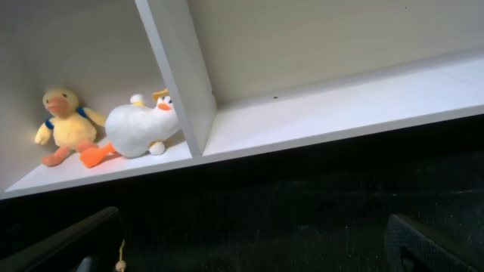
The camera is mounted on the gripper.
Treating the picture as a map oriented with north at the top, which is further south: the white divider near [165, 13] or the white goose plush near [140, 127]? The white goose plush
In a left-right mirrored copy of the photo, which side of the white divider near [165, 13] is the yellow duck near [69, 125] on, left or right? Right
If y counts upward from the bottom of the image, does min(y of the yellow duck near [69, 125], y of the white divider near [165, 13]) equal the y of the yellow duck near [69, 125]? Yes
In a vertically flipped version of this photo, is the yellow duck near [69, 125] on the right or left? Left
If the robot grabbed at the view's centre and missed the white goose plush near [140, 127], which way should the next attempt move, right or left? Left
